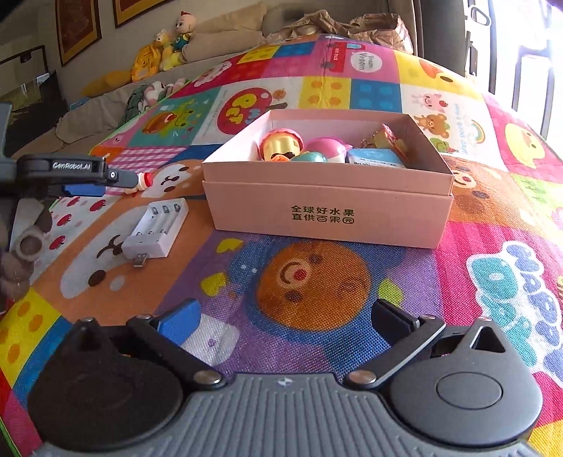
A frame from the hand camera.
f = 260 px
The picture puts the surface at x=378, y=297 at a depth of 16.7 centimetres.
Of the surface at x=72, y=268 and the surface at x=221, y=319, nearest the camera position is the surface at x=221, y=319.
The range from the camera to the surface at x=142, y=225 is 24.1 centimetres.
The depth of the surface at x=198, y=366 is 6.1 centimetres.
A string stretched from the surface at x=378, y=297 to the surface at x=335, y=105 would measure 39.5 centimetres.
